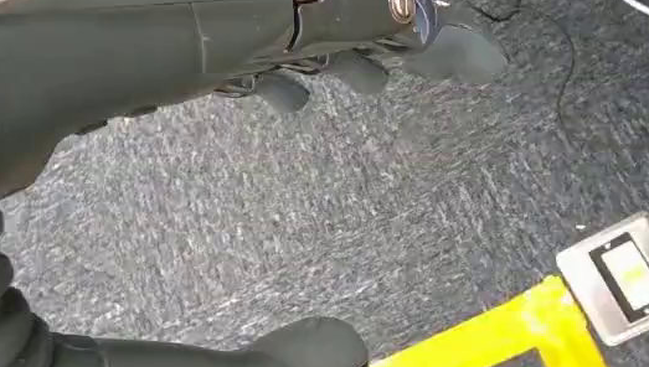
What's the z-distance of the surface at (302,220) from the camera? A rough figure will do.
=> 0.71 metres
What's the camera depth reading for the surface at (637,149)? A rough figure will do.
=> 0.58 metres
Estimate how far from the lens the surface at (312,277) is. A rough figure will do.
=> 0.69 metres
